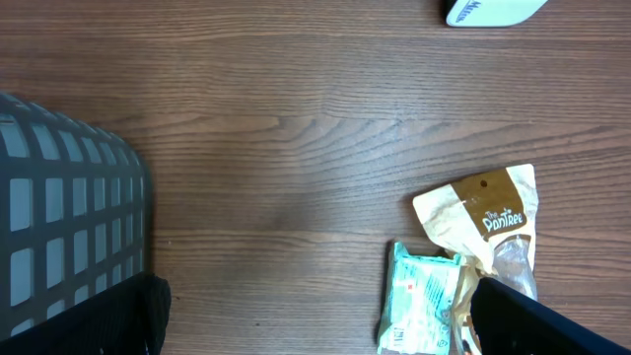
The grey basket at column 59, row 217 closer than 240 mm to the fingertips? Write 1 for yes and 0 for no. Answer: 1
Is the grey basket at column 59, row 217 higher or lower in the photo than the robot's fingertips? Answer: higher
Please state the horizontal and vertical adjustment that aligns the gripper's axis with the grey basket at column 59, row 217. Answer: 146 mm left and 28 mm down
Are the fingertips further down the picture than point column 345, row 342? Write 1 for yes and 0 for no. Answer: 0
